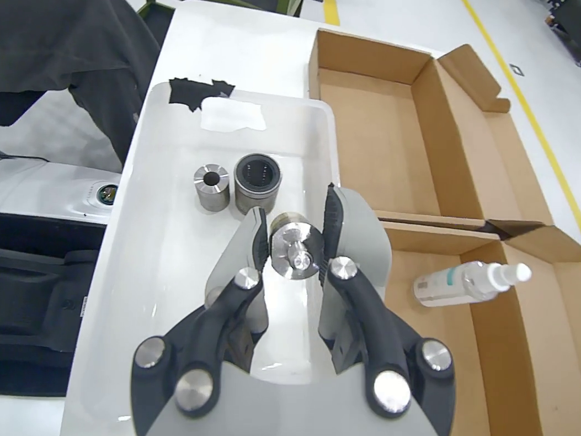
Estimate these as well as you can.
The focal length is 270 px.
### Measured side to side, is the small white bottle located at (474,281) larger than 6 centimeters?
No

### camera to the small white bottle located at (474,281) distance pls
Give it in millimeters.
The camera is 248 millimeters from the small white bottle located at (474,281).

